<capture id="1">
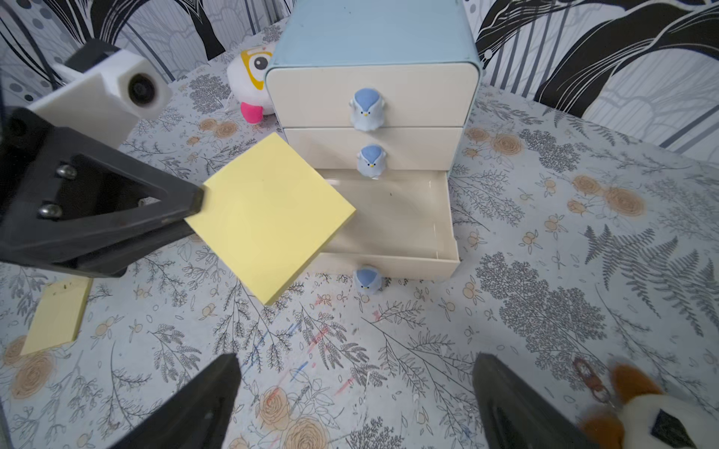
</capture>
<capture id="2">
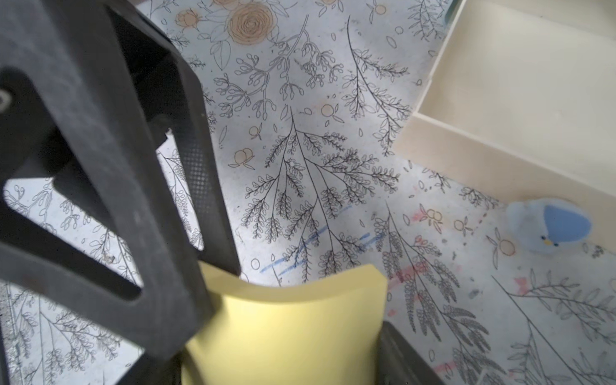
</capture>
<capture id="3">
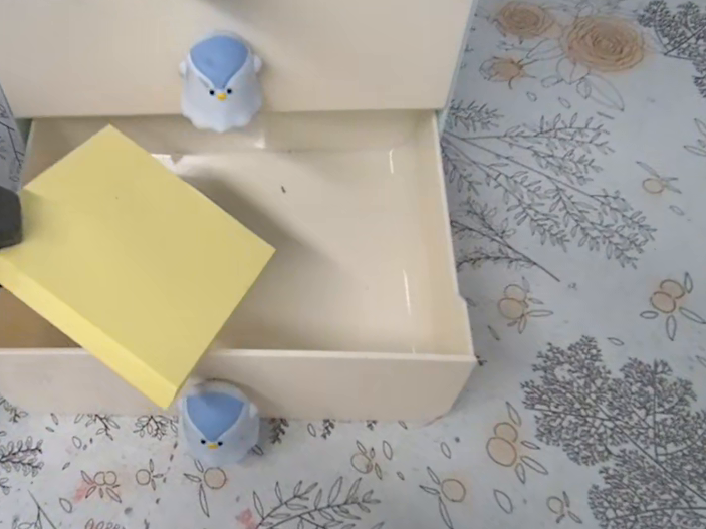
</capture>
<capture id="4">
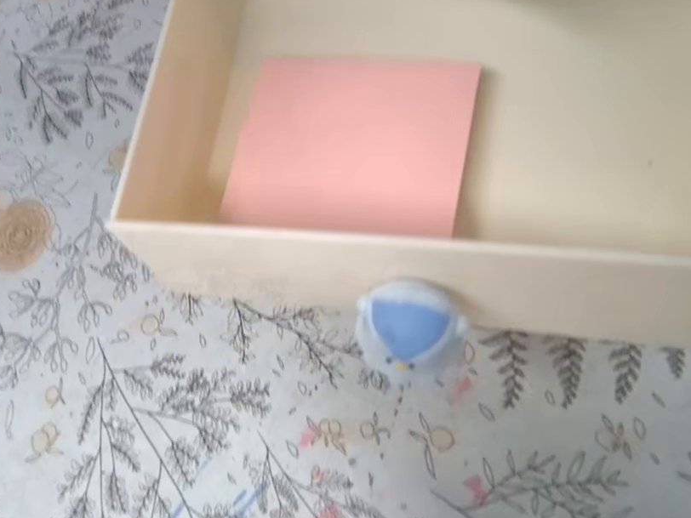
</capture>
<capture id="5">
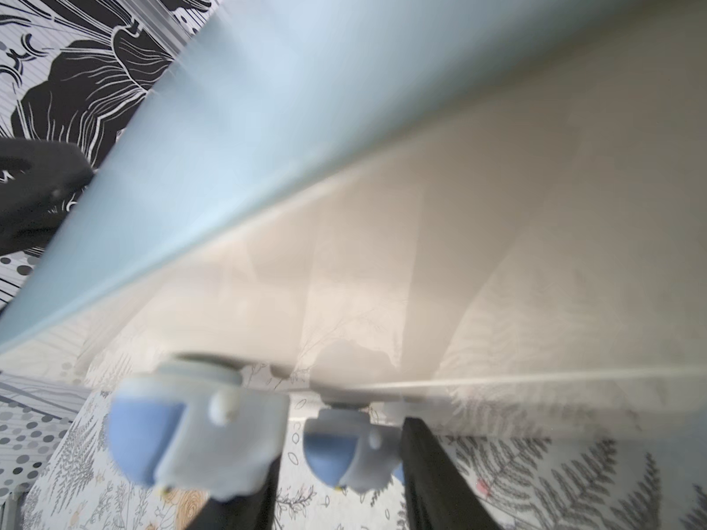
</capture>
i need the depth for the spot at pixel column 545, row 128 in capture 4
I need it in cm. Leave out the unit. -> 19.8
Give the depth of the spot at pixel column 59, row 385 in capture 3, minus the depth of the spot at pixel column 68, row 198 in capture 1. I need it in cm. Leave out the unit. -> 9.7
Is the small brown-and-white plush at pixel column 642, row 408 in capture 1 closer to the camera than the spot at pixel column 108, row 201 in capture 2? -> No
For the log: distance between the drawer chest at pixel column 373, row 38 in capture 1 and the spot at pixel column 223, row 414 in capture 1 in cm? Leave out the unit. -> 24.2
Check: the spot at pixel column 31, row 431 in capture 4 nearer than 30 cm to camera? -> Yes
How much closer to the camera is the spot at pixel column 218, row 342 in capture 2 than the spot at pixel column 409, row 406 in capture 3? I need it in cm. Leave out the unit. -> 18.5
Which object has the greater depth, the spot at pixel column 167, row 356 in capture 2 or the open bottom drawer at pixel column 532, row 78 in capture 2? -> open bottom drawer at pixel column 532, row 78 in capture 2
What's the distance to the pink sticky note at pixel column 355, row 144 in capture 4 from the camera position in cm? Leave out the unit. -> 19.7
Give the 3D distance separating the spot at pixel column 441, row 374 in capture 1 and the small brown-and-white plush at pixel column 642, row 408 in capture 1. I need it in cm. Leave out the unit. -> 14.4
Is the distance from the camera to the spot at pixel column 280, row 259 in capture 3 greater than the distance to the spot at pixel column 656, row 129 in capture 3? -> No
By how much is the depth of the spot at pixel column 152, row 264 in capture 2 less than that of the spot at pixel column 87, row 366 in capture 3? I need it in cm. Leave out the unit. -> 15.7
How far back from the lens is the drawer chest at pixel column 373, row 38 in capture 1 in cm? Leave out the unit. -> 20.5
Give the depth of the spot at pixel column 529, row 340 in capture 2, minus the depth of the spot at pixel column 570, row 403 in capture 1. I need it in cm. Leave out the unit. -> -4.2
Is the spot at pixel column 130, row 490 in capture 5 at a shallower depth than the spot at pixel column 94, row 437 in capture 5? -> Yes
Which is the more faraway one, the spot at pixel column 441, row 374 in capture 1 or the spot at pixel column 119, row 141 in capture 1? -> spot at pixel column 441, row 374 in capture 1
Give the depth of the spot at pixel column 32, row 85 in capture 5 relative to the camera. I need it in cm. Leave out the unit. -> 40.2
